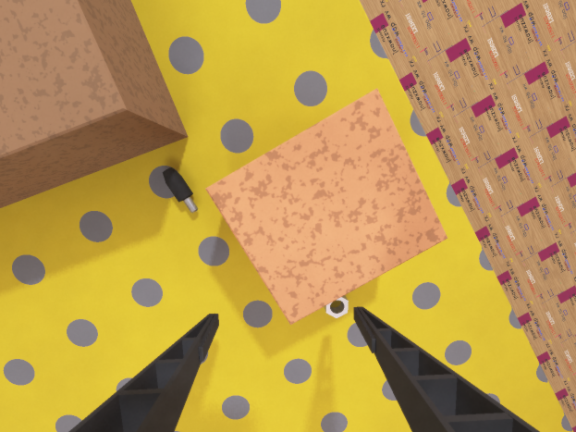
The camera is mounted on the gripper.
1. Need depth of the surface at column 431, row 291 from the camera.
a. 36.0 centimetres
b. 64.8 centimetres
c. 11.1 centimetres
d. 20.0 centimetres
d.
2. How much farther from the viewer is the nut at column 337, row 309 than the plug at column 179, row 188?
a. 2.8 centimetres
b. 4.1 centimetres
a.
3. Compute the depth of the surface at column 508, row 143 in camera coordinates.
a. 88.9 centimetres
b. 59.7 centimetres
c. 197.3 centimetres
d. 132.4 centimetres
a.
